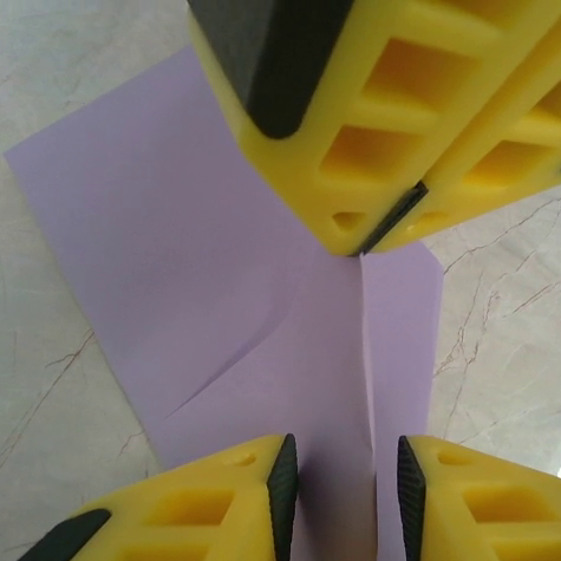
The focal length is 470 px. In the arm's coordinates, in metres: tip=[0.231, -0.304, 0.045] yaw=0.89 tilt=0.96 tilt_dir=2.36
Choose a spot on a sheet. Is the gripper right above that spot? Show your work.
Sheet: pixel (208, 272)
Spot straight below the gripper: (332, 475)
Error right in the image ≈ -0.038 m
Error up in the image ≈ 0.056 m
Image right, in the arm's axes = (cos(yaw), sin(yaw)) = (cos(0.89), sin(0.89)) = (0.629, 0.777)
Image up, in the arm's axes = (-sin(yaw), cos(yaw)) = (-0.777, 0.629)
Move = error right × image right + error up × image up = -0.038 × (0.629, 0.777) + 0.056 × (-0.777, 0.629) = (-0.067, 0.006) m
New position = tip + move = (0.231, -0.304) + (-0.067, 0.006) = (0.164, -0.298) m
Length of the move = √((-0.067)² + 0.006²) = 0.067 m
Lined up (within 0.02 m)? 0.067 ≥ 0.02, so no
